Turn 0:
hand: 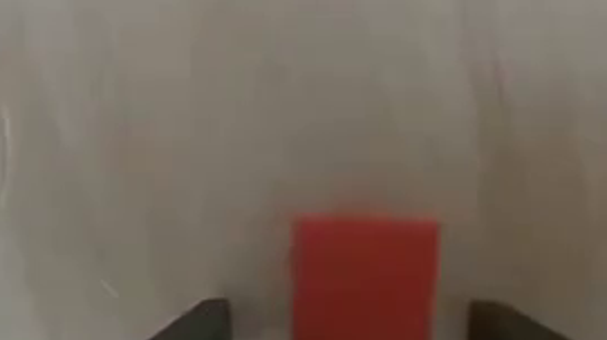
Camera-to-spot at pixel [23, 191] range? 110 millimeters
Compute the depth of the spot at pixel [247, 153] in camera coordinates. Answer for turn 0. 107 millimeters
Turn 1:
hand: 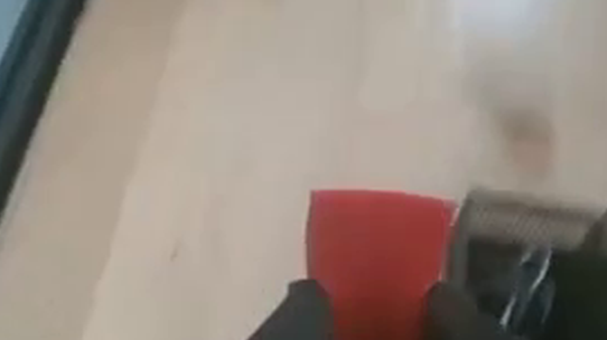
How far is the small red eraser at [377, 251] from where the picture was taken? 105 millimeters
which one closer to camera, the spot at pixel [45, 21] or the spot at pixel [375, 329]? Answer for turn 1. The spot at pixel [375, 329]
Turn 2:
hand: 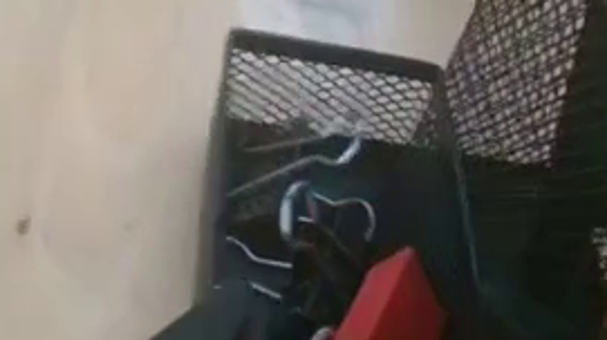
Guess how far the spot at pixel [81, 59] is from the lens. 223 millimeters
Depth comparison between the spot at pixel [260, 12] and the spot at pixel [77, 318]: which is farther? The spot at pixel [260, 12]
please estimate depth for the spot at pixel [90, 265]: 179 millimeters
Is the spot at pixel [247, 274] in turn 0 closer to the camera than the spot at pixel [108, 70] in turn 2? Yes
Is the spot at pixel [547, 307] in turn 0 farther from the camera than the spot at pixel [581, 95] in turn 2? No
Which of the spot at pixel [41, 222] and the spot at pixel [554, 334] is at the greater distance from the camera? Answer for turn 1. The spot at pixel [41, 222]
